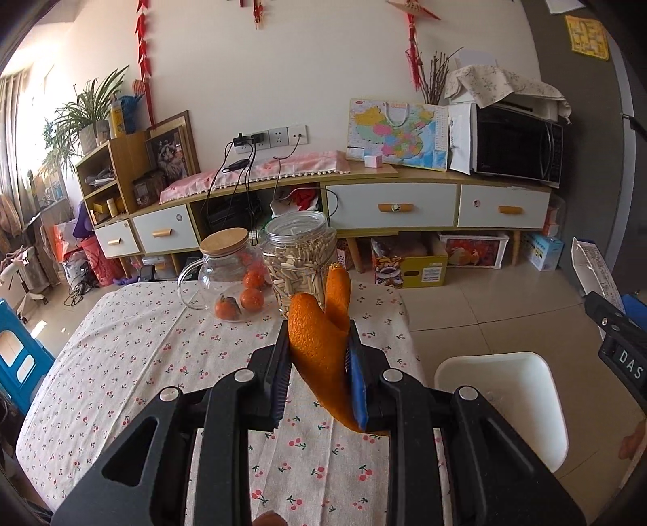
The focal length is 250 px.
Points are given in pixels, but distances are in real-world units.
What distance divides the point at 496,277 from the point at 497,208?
0.298 metres

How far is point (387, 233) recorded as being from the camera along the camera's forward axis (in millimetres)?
879

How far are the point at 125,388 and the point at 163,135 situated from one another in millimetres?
1217

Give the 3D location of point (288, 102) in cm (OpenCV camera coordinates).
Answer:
(-13.0, -71.1, 89.7)

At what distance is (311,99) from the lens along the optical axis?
0.885 metres

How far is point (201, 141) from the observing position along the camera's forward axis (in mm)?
1009

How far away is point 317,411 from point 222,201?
36.00 inches

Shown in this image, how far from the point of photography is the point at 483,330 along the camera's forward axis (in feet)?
2.166

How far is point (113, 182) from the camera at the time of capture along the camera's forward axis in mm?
831

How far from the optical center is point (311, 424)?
23.6 cm

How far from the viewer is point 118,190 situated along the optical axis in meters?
0.992

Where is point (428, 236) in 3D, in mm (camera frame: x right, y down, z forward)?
(479, -134, 1007)

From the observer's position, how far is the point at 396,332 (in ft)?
1.120

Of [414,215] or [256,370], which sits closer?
[256,370]

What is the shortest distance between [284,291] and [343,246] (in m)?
0.680

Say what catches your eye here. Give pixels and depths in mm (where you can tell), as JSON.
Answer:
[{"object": "seed jar", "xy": [301, 259], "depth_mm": 315}, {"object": "orange peel", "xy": [319, 340], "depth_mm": 97}, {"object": "glass pitcher", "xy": [227, 275]}, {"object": "bin", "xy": [538, 405]}]

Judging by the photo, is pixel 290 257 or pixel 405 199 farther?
pixel 405 199
